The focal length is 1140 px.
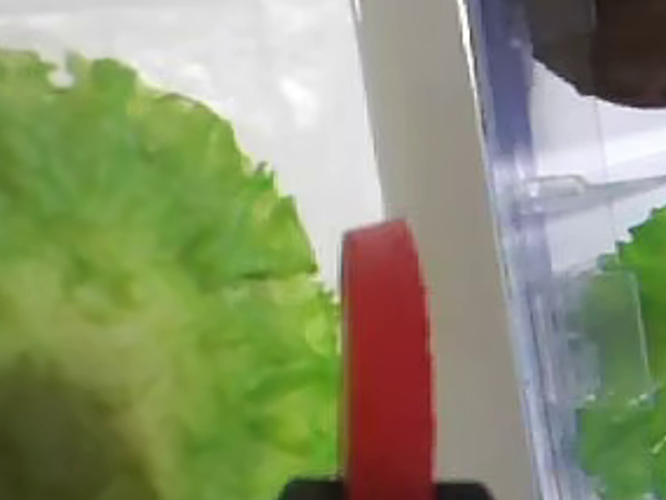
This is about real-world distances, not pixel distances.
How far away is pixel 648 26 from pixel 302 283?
0.418 ft

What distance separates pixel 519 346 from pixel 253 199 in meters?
0.094

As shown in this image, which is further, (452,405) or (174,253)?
(452,405)

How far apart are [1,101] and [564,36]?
17.8 centimetres

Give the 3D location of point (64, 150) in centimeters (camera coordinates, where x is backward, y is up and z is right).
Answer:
(-18.6, 1.6, -4.3)

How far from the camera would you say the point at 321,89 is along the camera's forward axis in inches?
10.31

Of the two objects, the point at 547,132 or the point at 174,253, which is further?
the point at 547,132

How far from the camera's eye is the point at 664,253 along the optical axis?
1.058 feet

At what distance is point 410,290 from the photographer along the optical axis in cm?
11.4

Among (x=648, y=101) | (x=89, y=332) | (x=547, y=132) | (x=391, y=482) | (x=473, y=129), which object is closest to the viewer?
(x=391, y=482)

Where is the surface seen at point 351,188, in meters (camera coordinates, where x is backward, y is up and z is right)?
(-0.267, 0.014, 0.004)

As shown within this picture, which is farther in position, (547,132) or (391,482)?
(547,132)

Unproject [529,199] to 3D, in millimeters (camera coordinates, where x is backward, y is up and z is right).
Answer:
(-325, 14, 56)

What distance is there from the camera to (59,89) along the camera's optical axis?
0.186 m

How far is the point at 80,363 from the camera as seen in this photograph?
18.7 cm

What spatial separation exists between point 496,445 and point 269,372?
8.7 centimetres

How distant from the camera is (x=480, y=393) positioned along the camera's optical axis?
0.280 meters

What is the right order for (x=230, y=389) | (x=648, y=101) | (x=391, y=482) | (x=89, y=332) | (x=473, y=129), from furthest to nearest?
(x=648, y=101), (x=473, y=129), (x=230, y=389), (x=89, y=332), (x=391, y=482)

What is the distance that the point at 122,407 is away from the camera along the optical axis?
0.192 metres

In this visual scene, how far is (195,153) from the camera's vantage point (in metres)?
0.205

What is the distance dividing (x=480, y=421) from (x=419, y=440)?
179mm

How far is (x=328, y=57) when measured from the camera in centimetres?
26.5

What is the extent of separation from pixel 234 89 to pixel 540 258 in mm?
125
